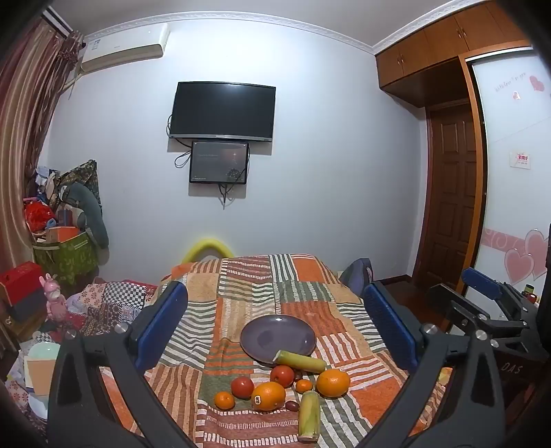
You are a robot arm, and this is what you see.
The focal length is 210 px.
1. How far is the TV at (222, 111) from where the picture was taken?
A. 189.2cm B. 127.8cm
B
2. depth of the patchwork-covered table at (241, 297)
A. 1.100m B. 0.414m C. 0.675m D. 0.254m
C
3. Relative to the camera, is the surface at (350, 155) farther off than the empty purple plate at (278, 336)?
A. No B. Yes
B
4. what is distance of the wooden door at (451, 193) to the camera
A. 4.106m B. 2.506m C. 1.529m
C
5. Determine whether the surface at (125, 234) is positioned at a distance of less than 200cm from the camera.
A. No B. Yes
B
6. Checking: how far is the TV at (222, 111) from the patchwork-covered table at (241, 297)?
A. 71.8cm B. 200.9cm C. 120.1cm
C
